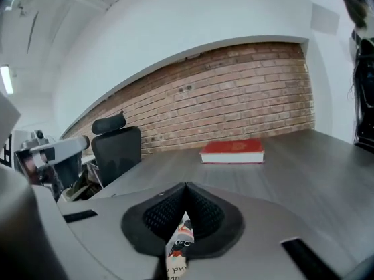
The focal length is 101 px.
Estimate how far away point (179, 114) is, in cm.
85.3
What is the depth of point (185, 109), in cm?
83.0
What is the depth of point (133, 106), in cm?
96.1
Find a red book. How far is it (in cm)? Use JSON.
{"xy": [235, 151], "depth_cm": 42.3}
